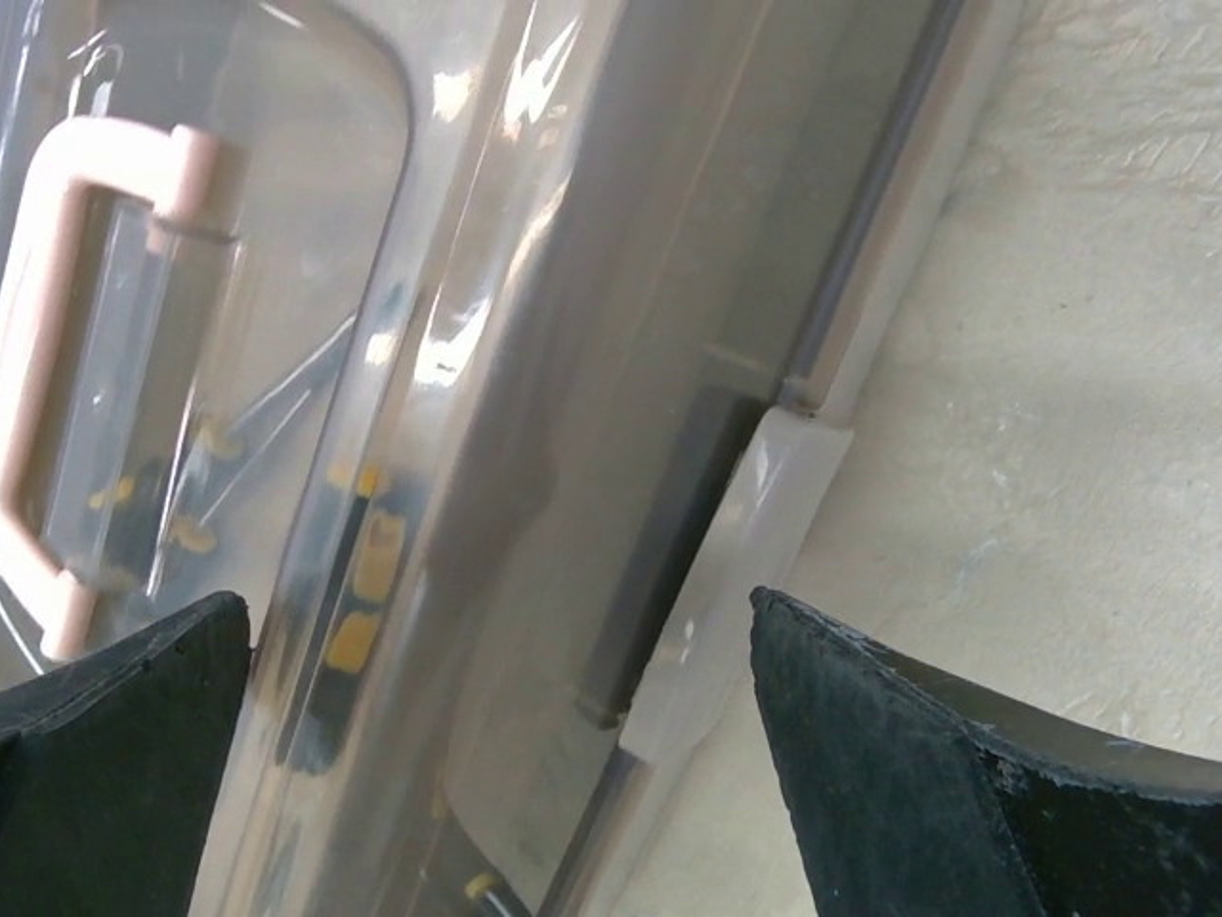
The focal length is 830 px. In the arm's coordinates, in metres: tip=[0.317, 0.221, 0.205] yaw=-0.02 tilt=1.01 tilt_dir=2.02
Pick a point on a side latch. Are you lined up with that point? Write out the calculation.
Side latch: pixel (716, 574)
Where the gripper would land if lowered straight down: (617, 595)
Error right in the image ~ 0.020 m
Error up in the image ~ 0.005 m
Image right, in the arm's axes = (cos(yaw), sin(yaw)) = (cos(-0.02), sin(-0.02)) = (1.000, -0.020)
Image up, in the arm's axes = (-sin(yaw), cos(yaw)) = (0.020, 1.000)
Move = error right * image right + error up * image up = 0.020 * (1.000, -0.020) + 0.005 * (0.020, 1.000) = (0.020, 0.005) m
Goal = tip + move = (0.317, 0.221) + (0.020, 0.005) = (0.337, 0.226) m
Length of the move = sqrt(0.020**2 + 0.005**2) = 0.021 m
Lined up (within 0.02 m)? 0.021 >= 0.02, so no
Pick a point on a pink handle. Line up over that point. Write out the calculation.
Pink handle: pixel (48, 363)
Where the gripper would land if lowered straight down: (617, 595)
Error right in the image ~ -0.111 m
Error up in the image ~ 0.054 m
Image right, in the arm's axes = (cos(yaw), sin(yaw)) = (cos(-0.02), sin(-0.02)) = (1.000, -0.020)
Image up, in the arm's axes = (-sin(yaw), cos(yaw)) = (0.020, 1.000)
Move = error right * image right + error up * image up = -0.111 * (1.000, -0.020) + 0.054 * (0.020, 1.000) = (-0.110, 0.056) m
Goal = tip + move = (0.317, 0.221) + (-0.110, 0.056) = (0.207, 0.277) m
Length of the move = sqrt((-0.110)**2 + 0.056**2) = 0.123 m
Lined up before the move (within 0.02 m)? 0.123 >= 0.02, so no
